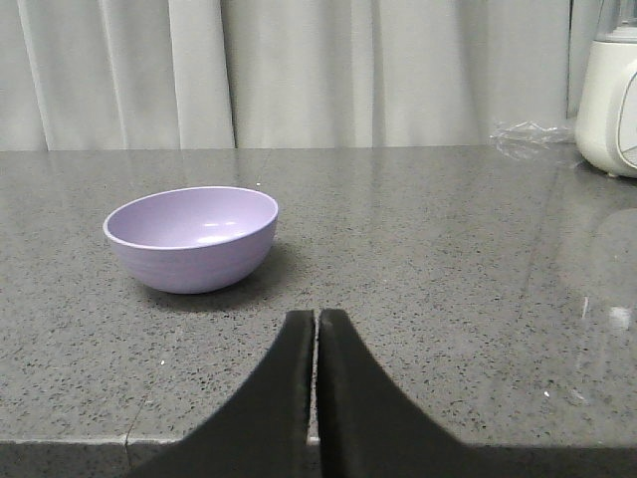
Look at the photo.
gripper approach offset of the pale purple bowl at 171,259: 20 centimeters
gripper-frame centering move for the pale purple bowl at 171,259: left: 10 centimeters, down: 7 centimeters
